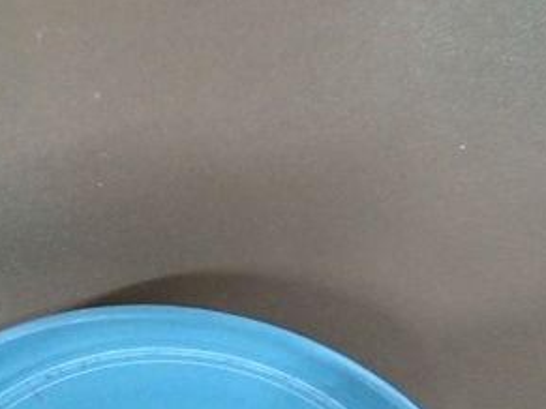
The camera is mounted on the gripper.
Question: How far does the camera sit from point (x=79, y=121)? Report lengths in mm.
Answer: 198 mm.

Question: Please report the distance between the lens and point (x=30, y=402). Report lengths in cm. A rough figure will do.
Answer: 20 cm.

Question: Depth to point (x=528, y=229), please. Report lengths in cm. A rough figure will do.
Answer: 20 cm.

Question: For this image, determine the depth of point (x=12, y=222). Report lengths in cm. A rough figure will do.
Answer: 20 cm.

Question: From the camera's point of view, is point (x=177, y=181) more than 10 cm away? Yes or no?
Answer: Yes.

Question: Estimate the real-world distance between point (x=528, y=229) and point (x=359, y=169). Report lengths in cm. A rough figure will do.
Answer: 5 cm.

